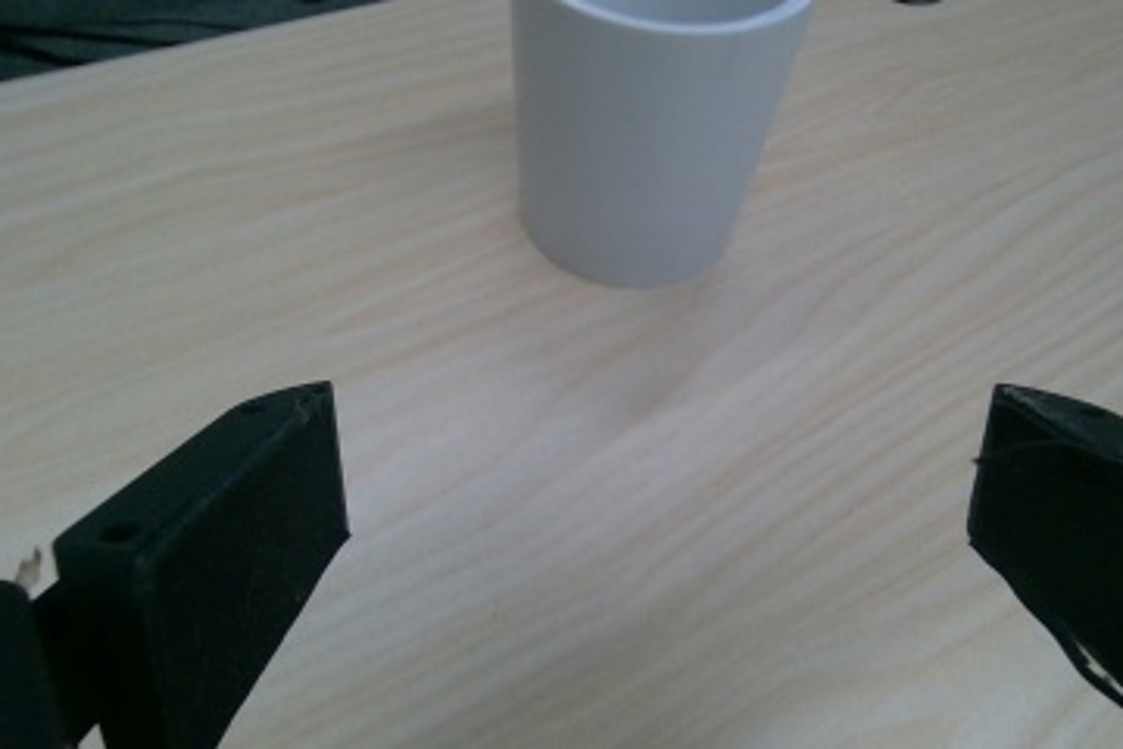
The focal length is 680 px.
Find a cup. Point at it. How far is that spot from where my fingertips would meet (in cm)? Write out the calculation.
Where the fingertips would meet: at (656, 419), depth ≈ 11.4 cm
Cup: at (656, 132), depth ≈ 18.7 cm
Forward = object depth − fingertip depth = 18.7 − 11.4 = 7.3 cm
Right of the fingertips ≈ 0.6 cm
Down from the fingertips ≈ -7.4 cm
Distance = √(forward² + right² + down²) = √(7.3² + 0.6² + (-7.4)²) = 10.4 cm
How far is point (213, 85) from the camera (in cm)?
28.3
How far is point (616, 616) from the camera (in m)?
0.179
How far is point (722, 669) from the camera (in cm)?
17.4
